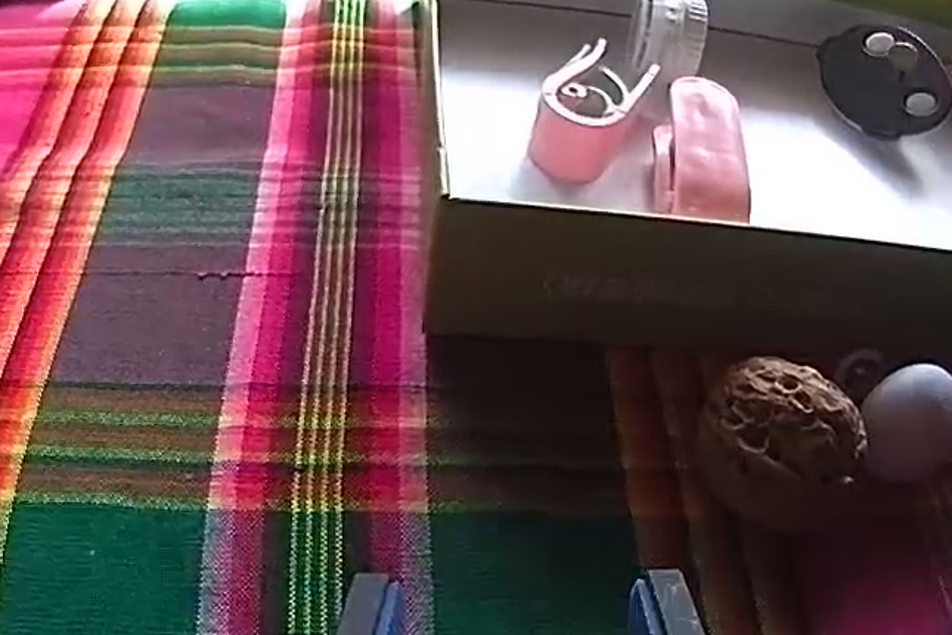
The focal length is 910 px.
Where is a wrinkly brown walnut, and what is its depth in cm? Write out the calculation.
Position in the image: (780, 439)
Opposite edges: (700, 417), (856, 469)
Span in the image = sqrt((856 - 700)^2 + (469 - 417)^2) = 164 px
Real span: about 2.9 cm
Depth = focal length * real span / span in the image = 910 * 2.9 / 164 = 16.1 cm
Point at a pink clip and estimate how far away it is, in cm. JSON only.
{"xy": [698, 152], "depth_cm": 19.7}
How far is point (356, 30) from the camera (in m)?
0.253
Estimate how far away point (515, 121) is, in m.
0.231
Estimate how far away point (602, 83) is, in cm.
23.1
